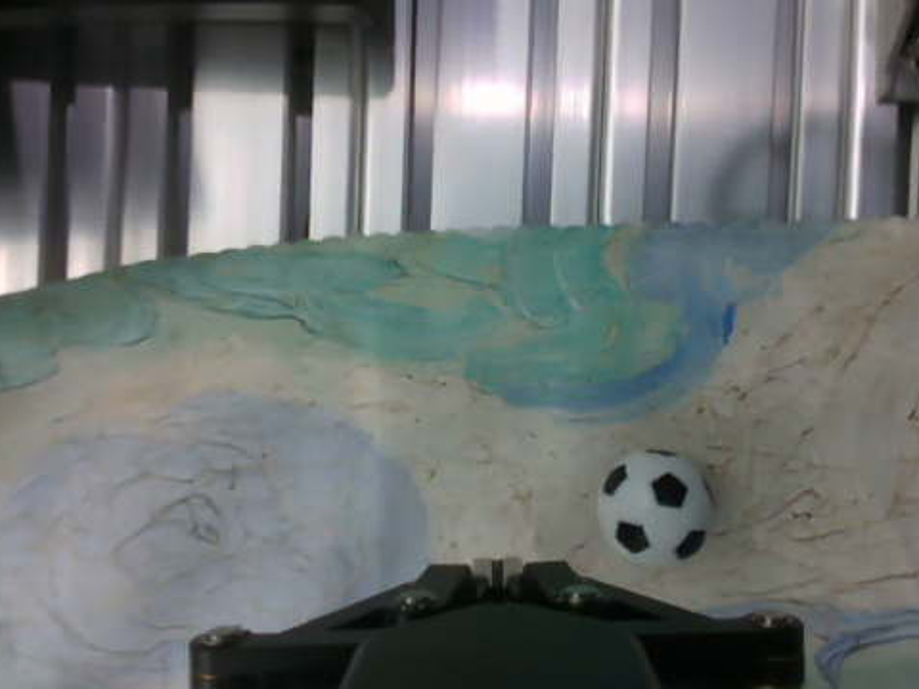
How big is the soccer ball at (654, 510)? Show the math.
True size: about 3.4 cm
Opposite edges: (654, 450), (654, 567)
Size in pixels = 567 - 450 = 117 px
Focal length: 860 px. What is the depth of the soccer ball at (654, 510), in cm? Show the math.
Distance = focal length * true size / size in pixels = 860 * 3.4 / 117 = 25.0 cm
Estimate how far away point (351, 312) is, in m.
0.279
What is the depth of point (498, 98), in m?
0.281
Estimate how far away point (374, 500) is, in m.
0.279
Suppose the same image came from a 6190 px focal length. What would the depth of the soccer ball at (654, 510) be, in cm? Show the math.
Distance = focal length * true size / size in pixels = 6190 * 3.4 / 117 = 179.9 cm
